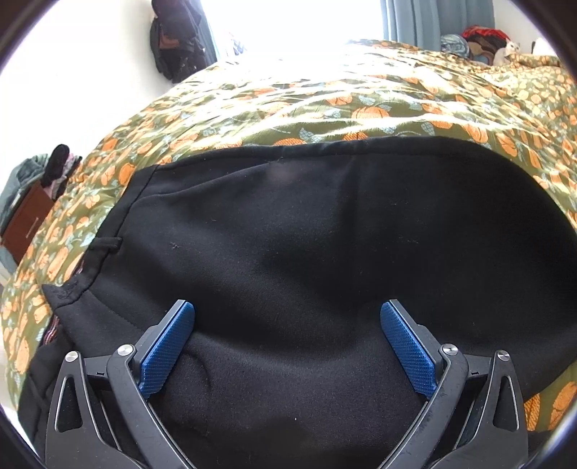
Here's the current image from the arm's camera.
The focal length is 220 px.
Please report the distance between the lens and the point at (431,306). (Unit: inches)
The depth is 3.6 inches.
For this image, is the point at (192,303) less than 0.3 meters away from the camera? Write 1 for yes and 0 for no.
1
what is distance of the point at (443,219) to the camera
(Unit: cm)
10.9 centimeters or so.
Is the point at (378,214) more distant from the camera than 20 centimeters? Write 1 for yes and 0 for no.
0
